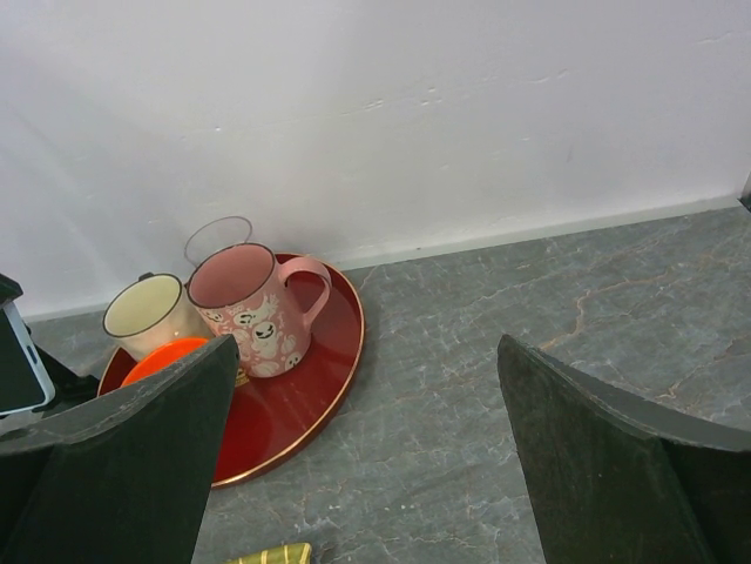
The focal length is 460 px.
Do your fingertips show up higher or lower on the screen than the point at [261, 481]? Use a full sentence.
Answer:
The fingertips are higher in the image.
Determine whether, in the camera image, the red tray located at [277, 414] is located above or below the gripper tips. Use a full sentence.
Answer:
In the camera image, the red tray located at [277, 414] is below the gripper tips.
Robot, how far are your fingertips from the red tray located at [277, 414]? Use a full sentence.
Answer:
Measured at the fingertips, my distance to the red tray located at [277, 414] is 32.9 cm.
